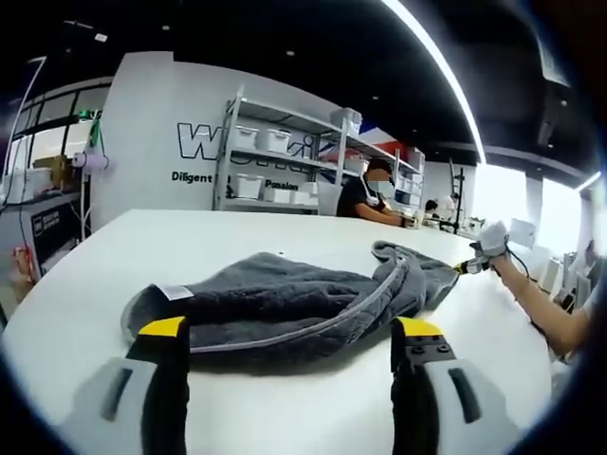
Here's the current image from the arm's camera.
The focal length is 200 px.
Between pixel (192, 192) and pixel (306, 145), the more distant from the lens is pixel (306, 145).
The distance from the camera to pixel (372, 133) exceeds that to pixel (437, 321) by 3.60 metres.
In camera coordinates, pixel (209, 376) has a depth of 0.11 metres.
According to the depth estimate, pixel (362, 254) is 0.51 metres from the camera.
